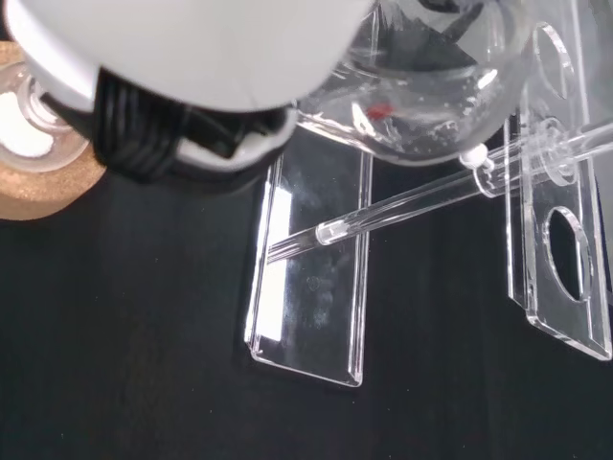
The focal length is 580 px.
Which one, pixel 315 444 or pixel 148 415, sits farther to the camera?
pixel 315 444

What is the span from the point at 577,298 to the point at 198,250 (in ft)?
0.671

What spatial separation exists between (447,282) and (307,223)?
0.169 metres

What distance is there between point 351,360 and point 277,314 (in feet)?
0.231

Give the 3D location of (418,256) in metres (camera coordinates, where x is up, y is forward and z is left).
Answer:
(-0.022, 0.497, -0.093)

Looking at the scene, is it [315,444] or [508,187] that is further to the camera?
[315,444]

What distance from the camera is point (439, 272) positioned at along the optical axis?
51.3cm

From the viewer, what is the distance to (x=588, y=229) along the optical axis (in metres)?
0.296

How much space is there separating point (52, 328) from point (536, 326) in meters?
0.217

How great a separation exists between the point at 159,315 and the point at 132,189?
72 mm

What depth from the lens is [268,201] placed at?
39.3 centimetres

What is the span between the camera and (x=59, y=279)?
28.8 centimetres

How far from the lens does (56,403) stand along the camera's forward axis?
27.2 centimetres

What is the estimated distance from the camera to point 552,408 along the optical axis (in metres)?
0.583

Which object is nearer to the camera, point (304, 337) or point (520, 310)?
point (304, 337)

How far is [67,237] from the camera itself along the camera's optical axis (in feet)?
0.972

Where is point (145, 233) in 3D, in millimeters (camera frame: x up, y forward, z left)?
(-1, 326, 91)

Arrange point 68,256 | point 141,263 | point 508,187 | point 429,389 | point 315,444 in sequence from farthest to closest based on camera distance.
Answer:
point 429,389
point 315,444
point 141,263
point 68,256
point 508,187

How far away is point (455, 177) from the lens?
322mm

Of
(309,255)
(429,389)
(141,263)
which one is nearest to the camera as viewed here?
(141,263)

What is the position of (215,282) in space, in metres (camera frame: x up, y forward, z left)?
(-0.031, 0.350, 0.056)

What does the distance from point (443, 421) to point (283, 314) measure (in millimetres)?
177

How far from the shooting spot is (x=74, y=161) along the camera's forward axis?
0.895ft
